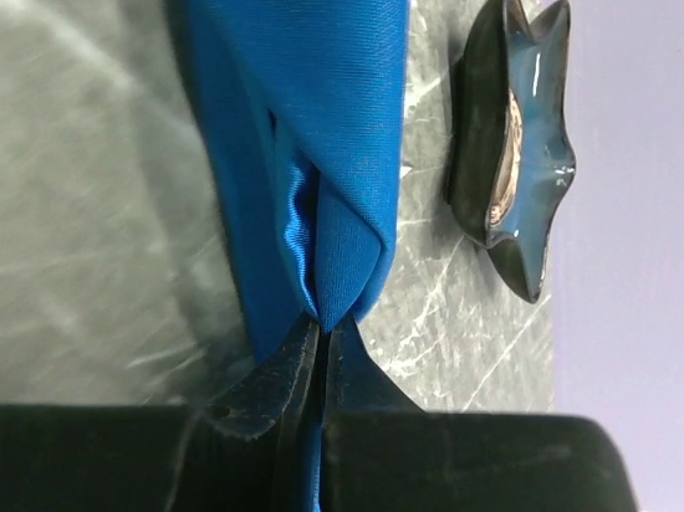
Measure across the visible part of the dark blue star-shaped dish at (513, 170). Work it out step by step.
Actual size ≈ 17.7 cm
Opposite edges: (503, 279), (524, 11)
Size in pixels = sqrt((524 - 503)^2 + (279 - 11)^2) = 269 px
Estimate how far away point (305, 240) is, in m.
0.125
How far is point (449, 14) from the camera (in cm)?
29.3
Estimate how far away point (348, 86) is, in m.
0.110
